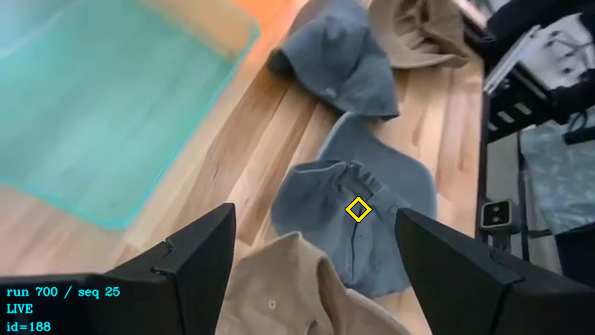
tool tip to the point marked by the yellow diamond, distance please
26.8 cm
